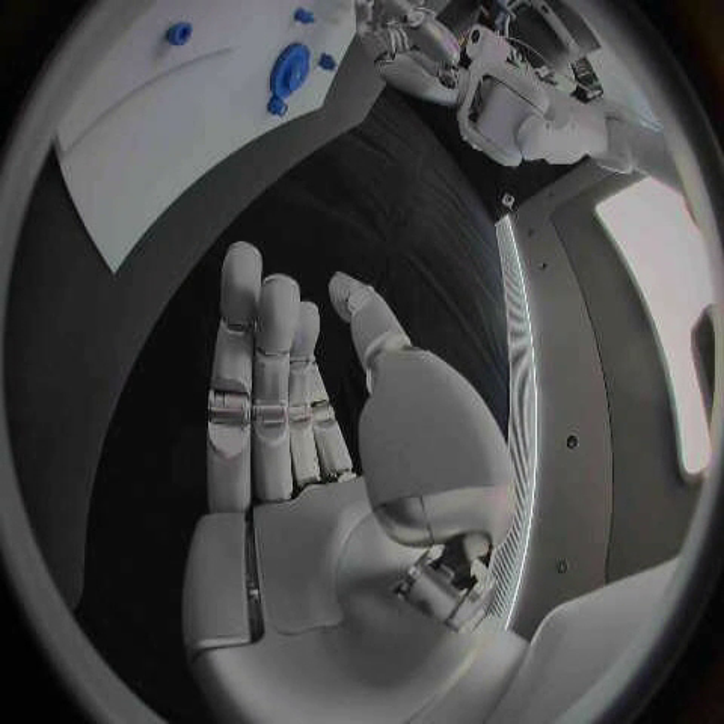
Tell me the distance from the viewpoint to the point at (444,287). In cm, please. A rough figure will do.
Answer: about 97 cm
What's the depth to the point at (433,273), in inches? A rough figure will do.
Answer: about 37 in
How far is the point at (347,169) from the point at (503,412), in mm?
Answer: about 1401 mm
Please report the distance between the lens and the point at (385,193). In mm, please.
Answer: about 897 mm
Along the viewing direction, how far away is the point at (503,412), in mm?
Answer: about 1060 mm
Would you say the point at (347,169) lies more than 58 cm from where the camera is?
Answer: yes
